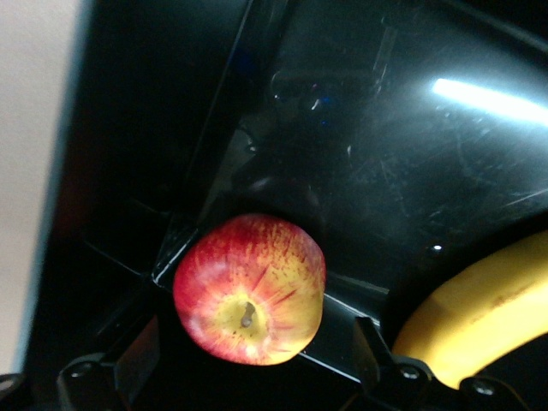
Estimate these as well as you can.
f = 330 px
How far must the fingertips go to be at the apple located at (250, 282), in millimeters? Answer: 42 mm
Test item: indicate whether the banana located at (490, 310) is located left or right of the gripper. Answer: right
